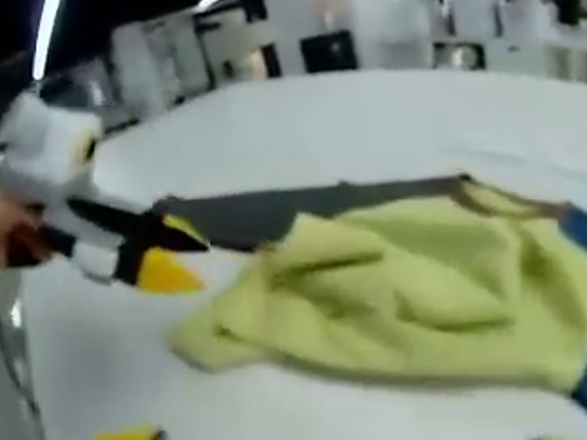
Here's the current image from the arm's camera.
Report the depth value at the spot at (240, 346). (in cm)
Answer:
About 26.6cm.
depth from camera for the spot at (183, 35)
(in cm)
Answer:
That's 533.9cm.
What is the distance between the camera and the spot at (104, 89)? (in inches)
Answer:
Estimated at 195.4in.
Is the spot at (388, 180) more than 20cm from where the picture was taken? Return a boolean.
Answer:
True
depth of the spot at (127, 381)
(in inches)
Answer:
The spot at (127, 381) sits about 10.5in away.
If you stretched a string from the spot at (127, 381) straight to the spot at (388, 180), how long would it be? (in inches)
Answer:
Roughly 14.0in in a straight line.
